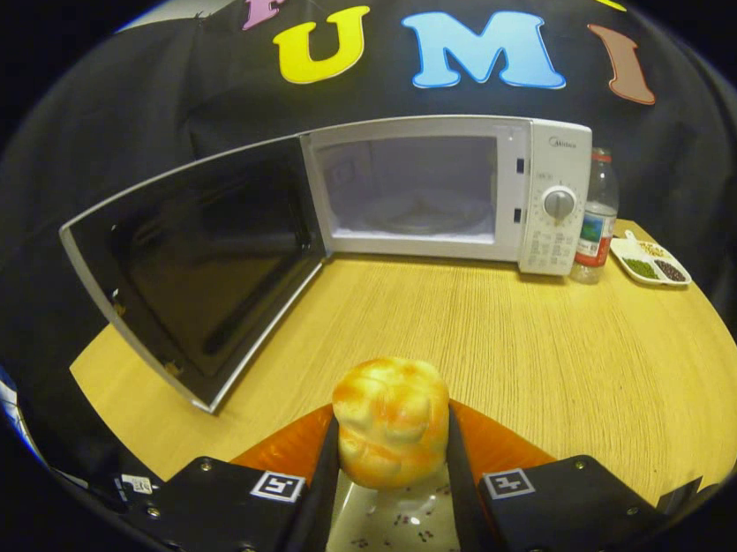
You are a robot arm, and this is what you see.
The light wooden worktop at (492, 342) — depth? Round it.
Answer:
29 cm
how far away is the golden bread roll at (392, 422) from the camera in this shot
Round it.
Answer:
10 cm
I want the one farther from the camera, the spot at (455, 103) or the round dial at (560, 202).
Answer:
the spot at (455, 103)
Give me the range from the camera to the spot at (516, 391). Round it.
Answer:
22 cm
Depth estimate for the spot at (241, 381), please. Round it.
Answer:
29 cm
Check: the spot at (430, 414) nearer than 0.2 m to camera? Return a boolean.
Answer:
true
